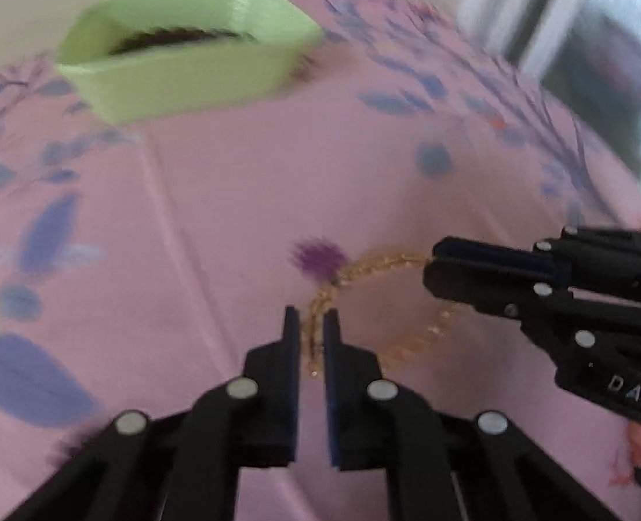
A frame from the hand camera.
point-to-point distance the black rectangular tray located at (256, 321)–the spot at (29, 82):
not in view
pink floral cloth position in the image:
(188, 219)
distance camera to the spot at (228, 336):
5.4 in
